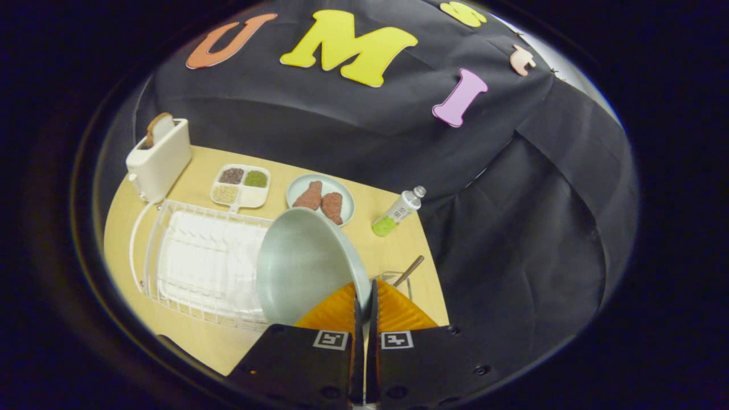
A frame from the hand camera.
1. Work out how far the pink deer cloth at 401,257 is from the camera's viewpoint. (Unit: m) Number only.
pink deer cloth not found
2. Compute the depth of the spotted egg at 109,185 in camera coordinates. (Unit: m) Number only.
not in view
3. please estimate depth for the spot at 232,202
(Unit: m) Number only.
0.38
4. Checking: how far is the plate at 304,264 from my camera right now in m? Number only.
0.19
